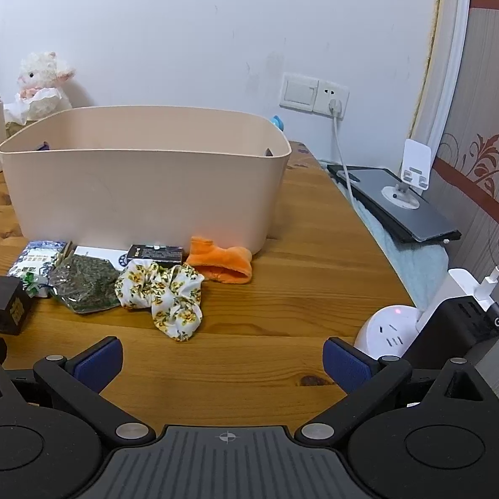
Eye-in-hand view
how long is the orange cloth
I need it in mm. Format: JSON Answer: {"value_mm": 60}
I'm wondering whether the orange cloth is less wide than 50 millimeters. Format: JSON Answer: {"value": true}
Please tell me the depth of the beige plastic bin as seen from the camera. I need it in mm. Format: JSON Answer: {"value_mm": 257}
